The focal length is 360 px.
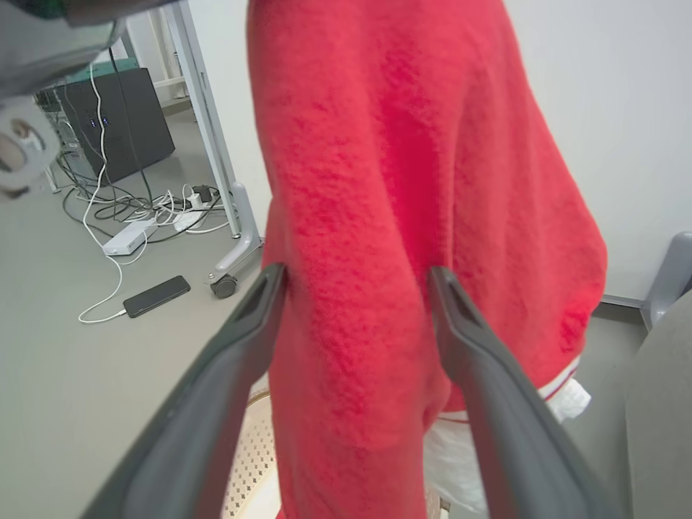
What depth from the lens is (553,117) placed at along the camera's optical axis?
21.37 inches

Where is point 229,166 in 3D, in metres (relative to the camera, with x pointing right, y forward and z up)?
(-0.297, 0.905, 0.237)

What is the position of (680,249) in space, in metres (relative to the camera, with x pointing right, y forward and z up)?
(0.577, 0.567, 0.018)

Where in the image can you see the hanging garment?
[406, 179]

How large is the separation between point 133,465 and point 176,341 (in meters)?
0.85

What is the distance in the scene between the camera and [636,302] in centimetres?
65.9

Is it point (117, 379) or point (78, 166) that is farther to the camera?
point (78, 166)

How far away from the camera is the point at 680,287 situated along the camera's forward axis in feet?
1.98

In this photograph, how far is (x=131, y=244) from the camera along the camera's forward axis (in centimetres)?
117.2

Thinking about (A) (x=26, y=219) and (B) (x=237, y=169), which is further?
(A) (x=26, y=219)

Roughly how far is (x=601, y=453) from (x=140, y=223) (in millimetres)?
1435

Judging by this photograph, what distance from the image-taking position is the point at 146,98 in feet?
5.90

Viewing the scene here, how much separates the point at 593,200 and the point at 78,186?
2.01m

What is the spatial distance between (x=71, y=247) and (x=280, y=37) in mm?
1478

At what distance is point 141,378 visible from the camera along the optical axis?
2.419ft

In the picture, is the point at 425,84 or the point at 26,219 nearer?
the point at 425,84

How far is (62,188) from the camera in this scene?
1.74 meters

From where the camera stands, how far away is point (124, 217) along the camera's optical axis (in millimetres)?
1379
